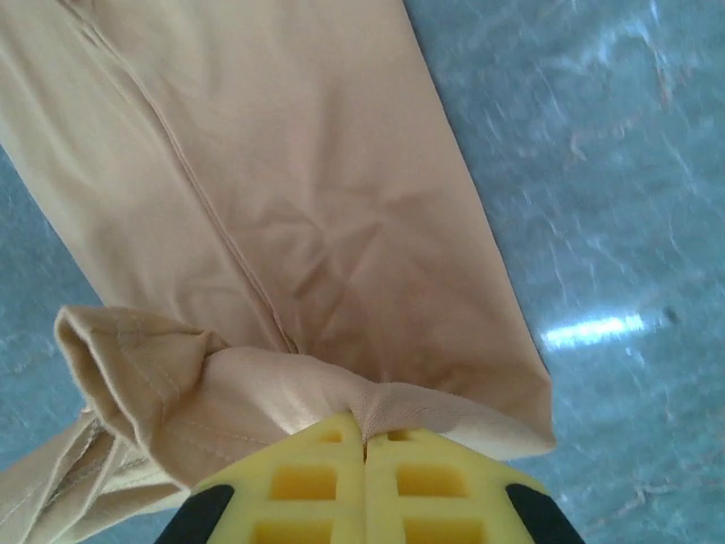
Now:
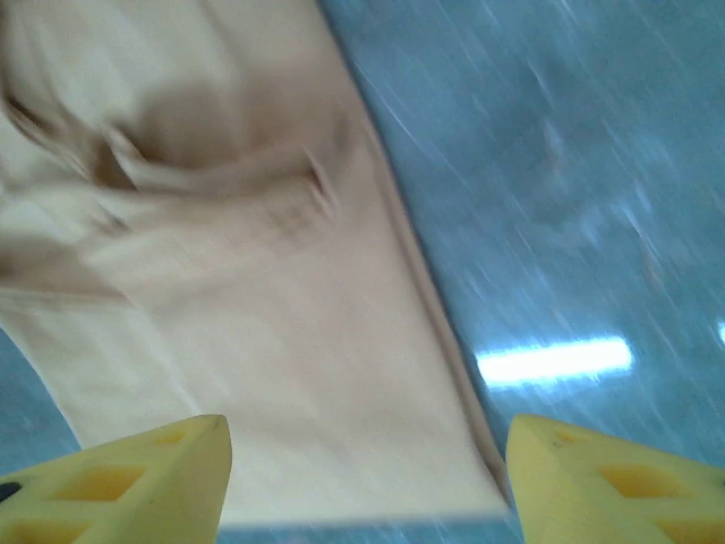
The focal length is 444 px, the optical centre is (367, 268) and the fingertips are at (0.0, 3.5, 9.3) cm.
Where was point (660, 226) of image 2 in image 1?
[669, 31]
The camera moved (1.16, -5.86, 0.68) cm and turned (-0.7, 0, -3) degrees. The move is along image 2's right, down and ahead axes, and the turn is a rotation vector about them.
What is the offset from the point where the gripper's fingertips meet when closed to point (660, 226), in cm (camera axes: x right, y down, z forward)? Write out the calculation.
Match in image 1: (669, 31)
Lens distortion: small
Without the rotation = (669, 31) rotated by (0.7, 0, 3) degrees = (683, 40)
Parallax in y = 40 - 226 = -186 px
Pixels from centre = 40 - 268 = -228 px
Depth = (focal length × move down - pixels from centre × move ahead) / parallax = (444 × (-5.86) - (-228) × 0.68) / (-186) = (-2601.84 - (-155.04)) / (-186) = -2446.8 / (-186) = 13.2 cm
Right of the camera ≈ 8.9 cm
Down from the camera ≈ -1.3 cm
From the fingertips = (right, down, depth) - fingertips = (8.9, -1.3, 13.2) - (0.0, 3.5, 9.3) = (8.9, -4.8, 3.9) cm
Between the fingers? no
